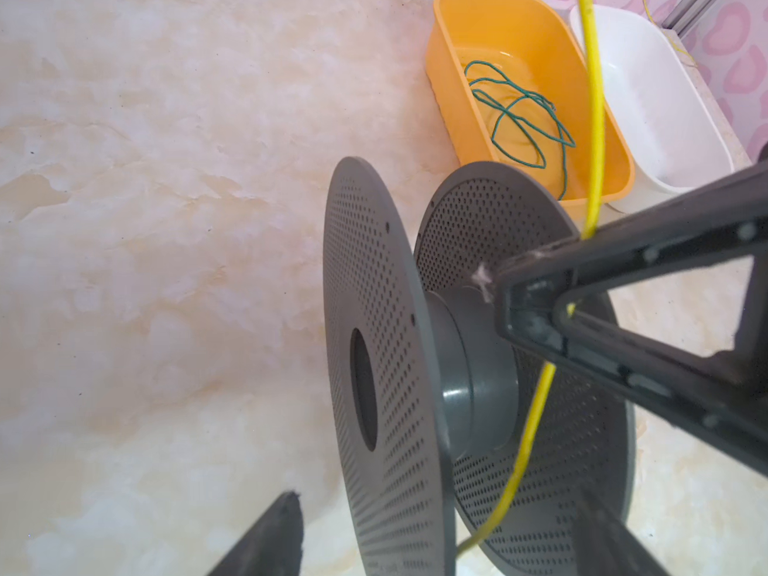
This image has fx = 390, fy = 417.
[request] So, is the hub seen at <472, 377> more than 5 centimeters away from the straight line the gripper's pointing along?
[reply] No.
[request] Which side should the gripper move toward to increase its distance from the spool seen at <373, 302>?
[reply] right
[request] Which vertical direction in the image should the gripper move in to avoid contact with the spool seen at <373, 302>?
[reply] down
